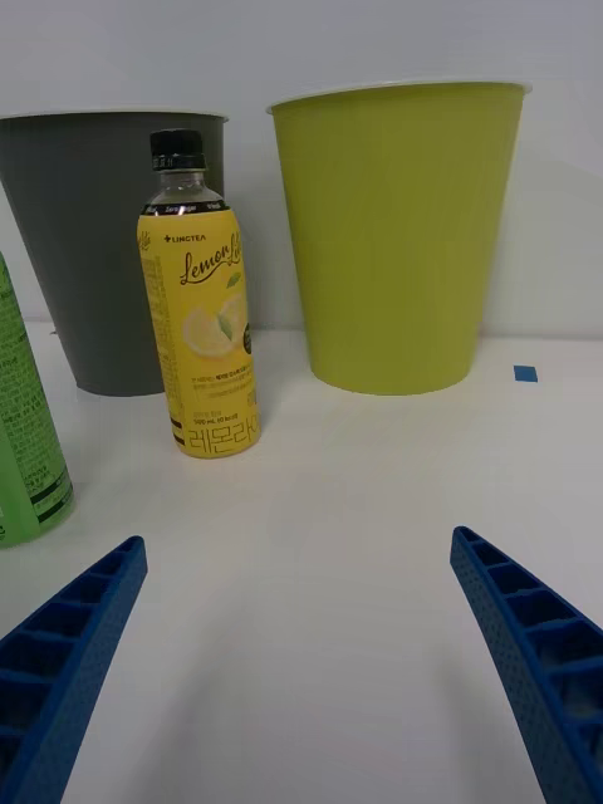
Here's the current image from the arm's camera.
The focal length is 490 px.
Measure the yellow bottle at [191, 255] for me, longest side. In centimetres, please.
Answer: Around 20.3 cm, longest side.
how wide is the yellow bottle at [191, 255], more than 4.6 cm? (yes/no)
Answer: yes
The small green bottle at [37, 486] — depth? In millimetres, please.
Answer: 271 mm.
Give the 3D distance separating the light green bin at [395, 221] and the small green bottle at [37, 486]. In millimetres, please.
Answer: Looks like 290 mm.
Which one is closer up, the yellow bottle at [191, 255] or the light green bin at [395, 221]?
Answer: The yellow bottle is closest.
